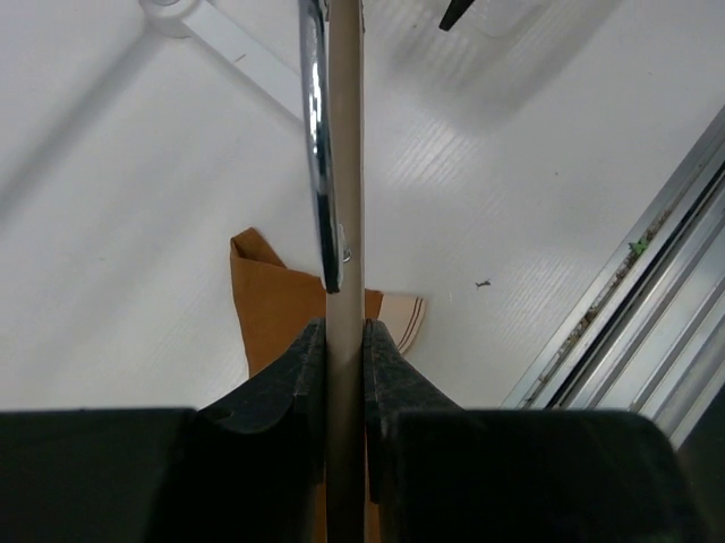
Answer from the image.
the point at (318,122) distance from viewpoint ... 10.6 cm
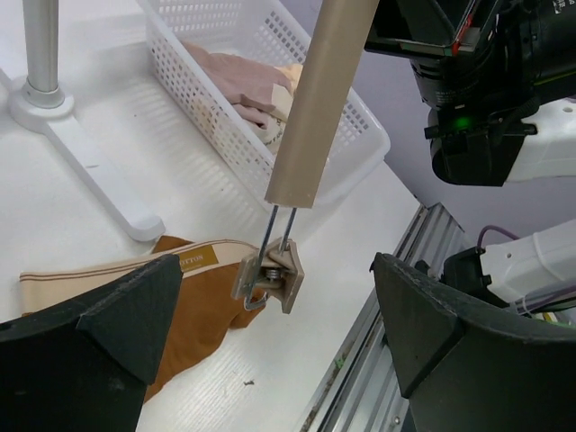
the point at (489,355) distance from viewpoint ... 6.0 cm
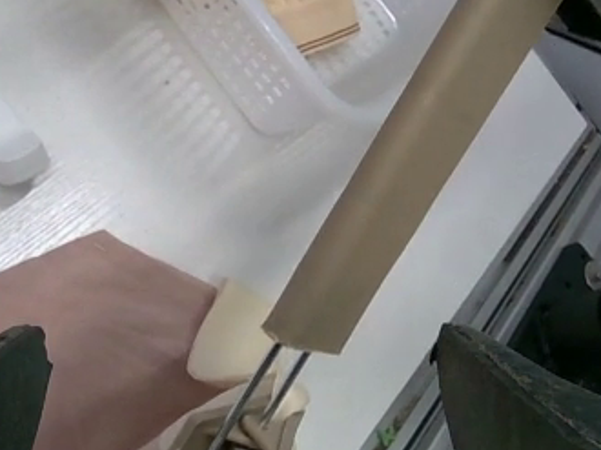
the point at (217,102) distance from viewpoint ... 48.0 cm
